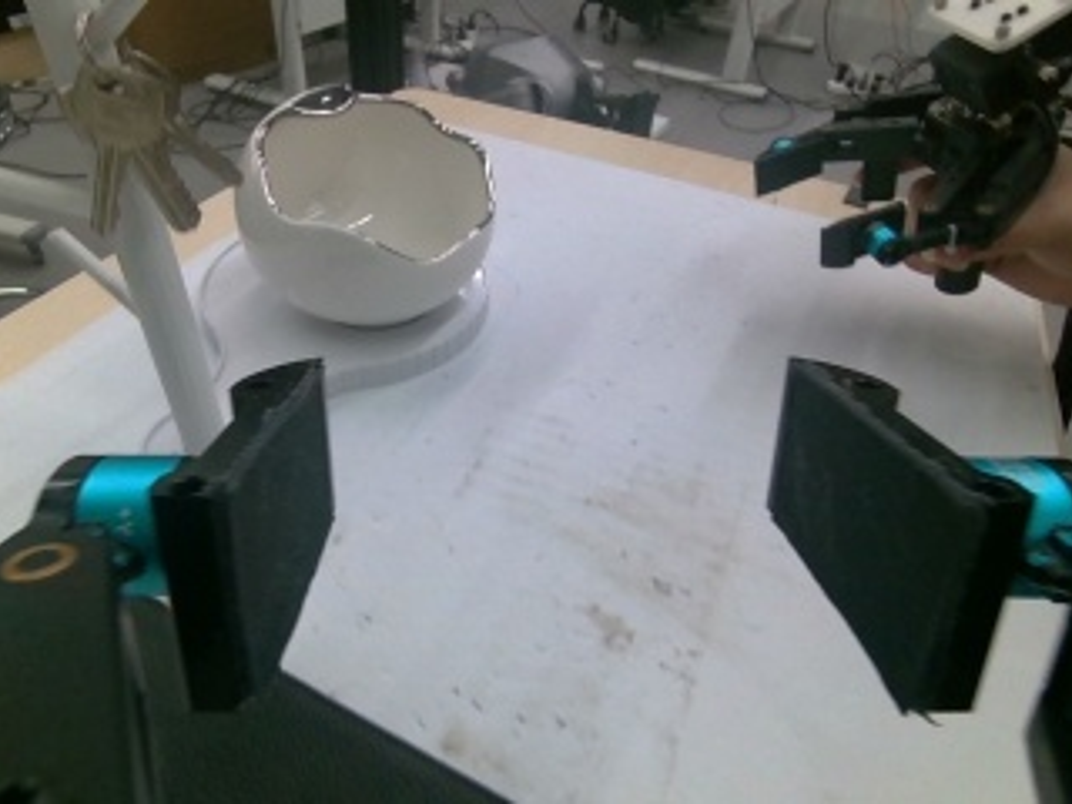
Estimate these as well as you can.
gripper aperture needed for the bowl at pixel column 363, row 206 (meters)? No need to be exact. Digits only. 0.12
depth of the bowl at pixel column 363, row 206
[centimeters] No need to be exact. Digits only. 43
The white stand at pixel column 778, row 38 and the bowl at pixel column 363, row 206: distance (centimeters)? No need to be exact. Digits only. 340
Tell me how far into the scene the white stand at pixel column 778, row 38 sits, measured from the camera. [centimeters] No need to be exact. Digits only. 317
